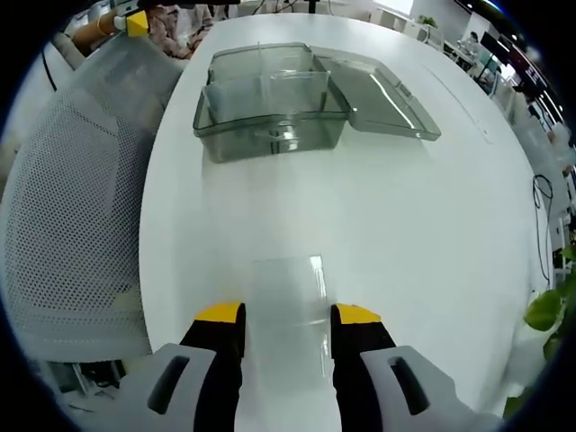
> What's the distance to the surface at <372, 194> from the camera position? Answer in a sentence.
The camera is 14.8 centimeters from the surface at <372, 194>.
> Of the surface at <174, 244> and the surface at <372, 82>, is the latter farther from the camera? (yes/no)
yes
> Depth reading at the surface at <294, 121>? Answer in a sentence.
The camera is 11.7 centimeters from the surface at <294, 121>.
> Quick one: depth of the surface at <317, 377>? Answer in a sentence.
Its depth is about 10.3 centimeters.
> Tell me the distance between the camera and the surface at <182, 280>. Tell me briefly.
Somewhere near 12.4 centimeters.
